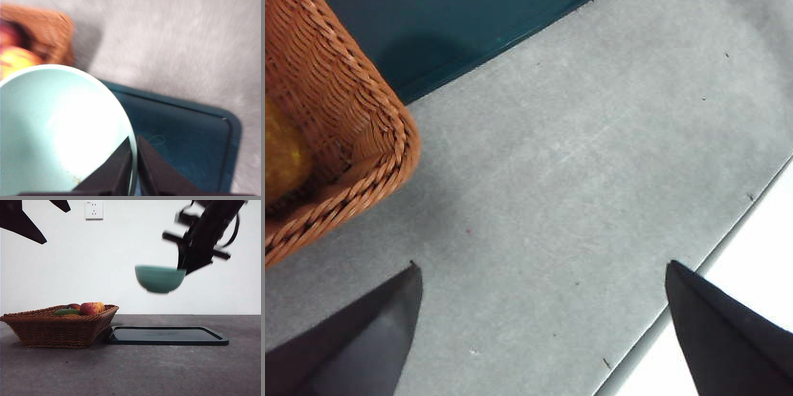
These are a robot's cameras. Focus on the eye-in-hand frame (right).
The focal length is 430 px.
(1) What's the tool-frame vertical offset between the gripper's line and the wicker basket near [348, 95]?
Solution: 2.1 cm up
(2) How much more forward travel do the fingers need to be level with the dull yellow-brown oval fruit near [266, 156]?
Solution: 11.6 cm
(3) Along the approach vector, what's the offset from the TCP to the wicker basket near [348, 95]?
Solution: 16.3 cm
